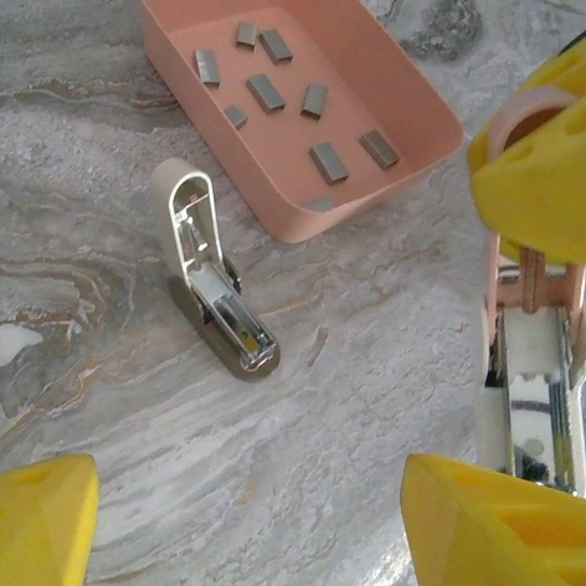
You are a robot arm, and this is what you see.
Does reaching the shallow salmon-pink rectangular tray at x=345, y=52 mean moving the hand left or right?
right
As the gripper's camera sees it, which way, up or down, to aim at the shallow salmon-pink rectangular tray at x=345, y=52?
up
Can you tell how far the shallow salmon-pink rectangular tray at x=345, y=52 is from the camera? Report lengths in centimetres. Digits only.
32.2
